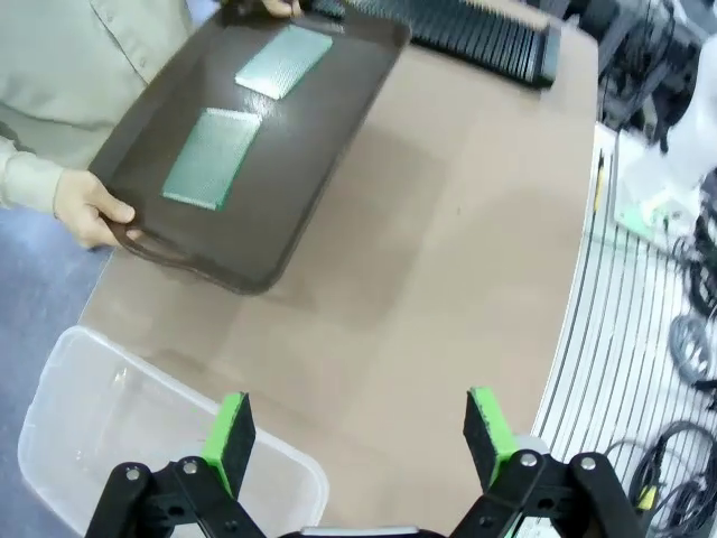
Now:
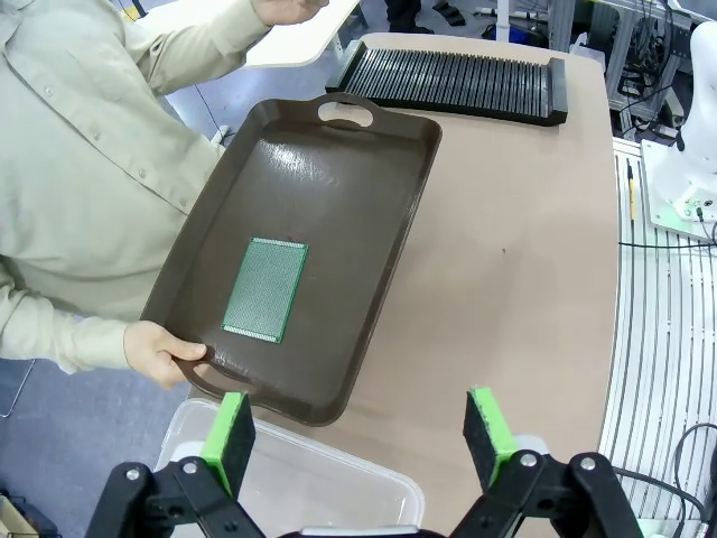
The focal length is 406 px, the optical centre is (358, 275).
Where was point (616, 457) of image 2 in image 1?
hidden
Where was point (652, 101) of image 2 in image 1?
[629, 102]
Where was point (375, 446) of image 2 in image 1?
[275, 413]
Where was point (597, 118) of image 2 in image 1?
[583, 96]
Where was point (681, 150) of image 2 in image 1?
[663, 153]
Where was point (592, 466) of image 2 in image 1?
on the gripper
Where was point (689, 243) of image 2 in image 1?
[648, 251]
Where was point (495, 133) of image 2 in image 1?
[471, 83]
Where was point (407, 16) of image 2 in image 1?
out of view
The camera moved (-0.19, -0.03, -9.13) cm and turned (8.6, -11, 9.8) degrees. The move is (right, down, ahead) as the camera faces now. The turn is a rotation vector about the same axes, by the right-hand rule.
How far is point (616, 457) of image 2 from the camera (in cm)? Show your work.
Same point in image 1: hidden, so can't triangulate
Depth by eye: about 53.2 cm
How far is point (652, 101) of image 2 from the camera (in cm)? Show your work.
Same point in image 1: (629, 102)
Lens distortion: too large to triangulate
Depth by eye: about 149.5 cm
